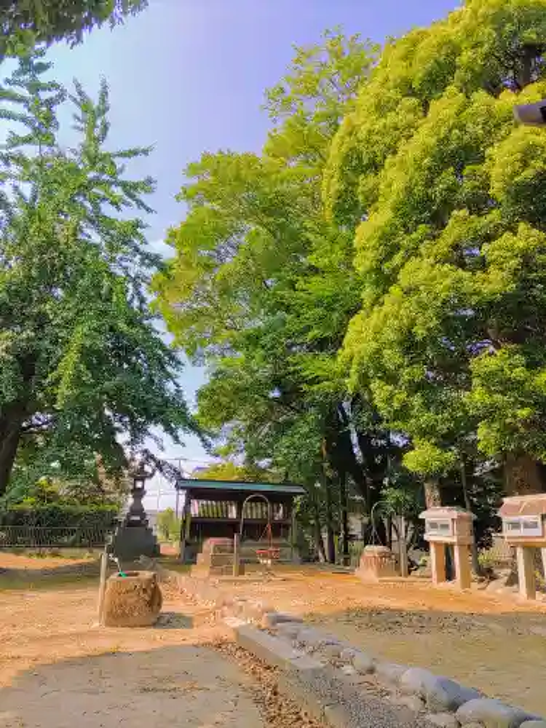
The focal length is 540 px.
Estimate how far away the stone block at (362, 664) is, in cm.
449.2
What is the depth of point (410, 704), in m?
3.664
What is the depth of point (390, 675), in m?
4.191
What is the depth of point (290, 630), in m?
5.934
